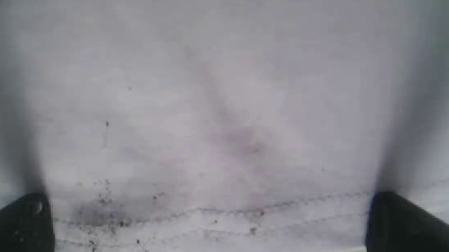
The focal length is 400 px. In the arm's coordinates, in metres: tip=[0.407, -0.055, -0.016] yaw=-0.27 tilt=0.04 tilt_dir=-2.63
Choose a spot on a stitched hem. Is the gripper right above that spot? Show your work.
Stitched hem: pixel (210, 228)
Spot straight below the gripper: (214, 218)
Offset right in the image ≈ -0.001 m
Offset up in the image ≈ -0.003 m
Image right, in the arm's axes = (cos(yaw), sin(yaw)) = (cos(-0.27), sin(-0.27)) = (0.964, -0.267)
Image up, in the arm's axes = (-sin(yaw), cos(yaw)) = (0.267, 0.964)
Move = offset right × image right + offset up × image up = -0.001 × (0.964, -0.267) + (-0.003) × (0.267, 0.964) = (-0.002, -0.003) m
Goal = tip + move = (0.407, -0.055) + (-0.002, -0.003) = (0.405, -0.058) m
Length of the move = √((-0.002)² + (-0.003)²) = 0.004 m
Lined up (within 0.02 m)? 0.004 < 0.02, so yes
